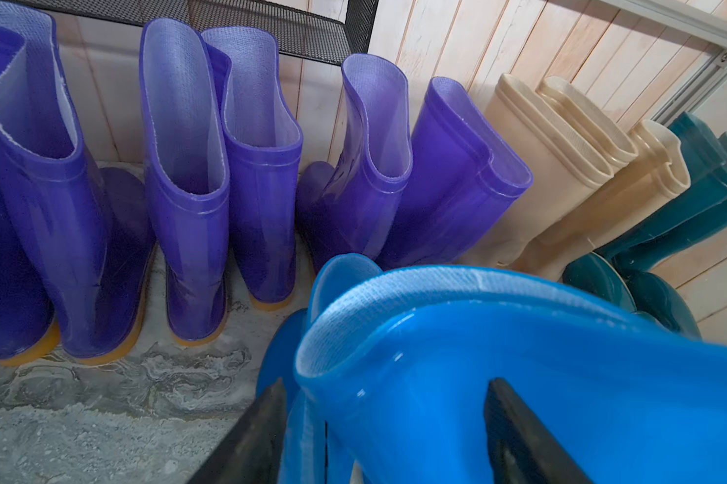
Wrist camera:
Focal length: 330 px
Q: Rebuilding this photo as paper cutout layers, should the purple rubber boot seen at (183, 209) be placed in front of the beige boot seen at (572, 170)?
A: Yes.
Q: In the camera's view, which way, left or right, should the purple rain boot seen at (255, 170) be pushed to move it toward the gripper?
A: Right.
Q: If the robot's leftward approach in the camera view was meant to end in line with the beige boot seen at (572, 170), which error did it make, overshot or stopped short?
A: Overshot.
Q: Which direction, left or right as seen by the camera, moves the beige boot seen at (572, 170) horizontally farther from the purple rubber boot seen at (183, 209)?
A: Right.
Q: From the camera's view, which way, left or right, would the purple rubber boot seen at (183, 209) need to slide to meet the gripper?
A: Right.
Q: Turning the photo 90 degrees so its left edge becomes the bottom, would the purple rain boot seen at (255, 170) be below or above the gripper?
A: Below.
